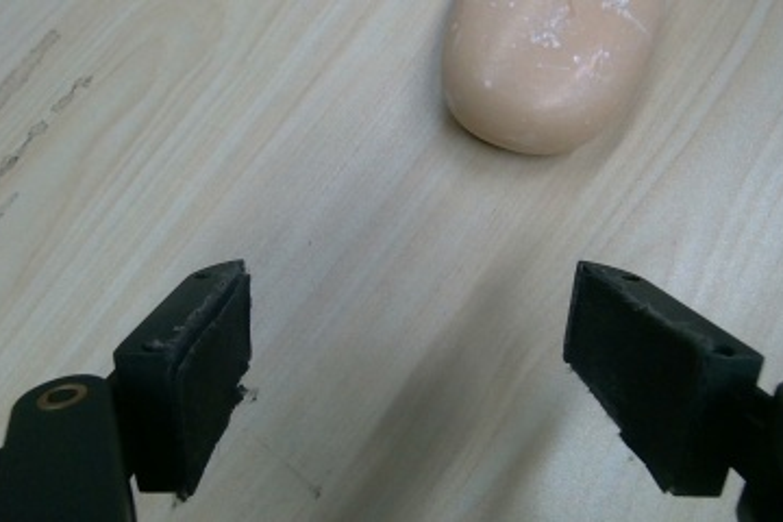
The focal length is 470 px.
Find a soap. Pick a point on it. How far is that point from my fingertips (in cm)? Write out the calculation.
Where the fingertips would meet: at (408, 292), depth ≈ 11.4 cm
Soap: at (547, 66), depth ≈ 12.4 cm
Forward = object depth - fingertip depth = 12.4 - 11.4 = 1.0 cm
Right of the fingertips ≈ 3.8 cm
Down from the fingertips ≈ -5.9 cm
Straight-line distance = √(forward² + right² + down²) = √(1.0² + 3.8² + (-5.9)²) = 7.1 cm
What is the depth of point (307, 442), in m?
0.13
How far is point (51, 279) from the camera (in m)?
0.15
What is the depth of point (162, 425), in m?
0.07
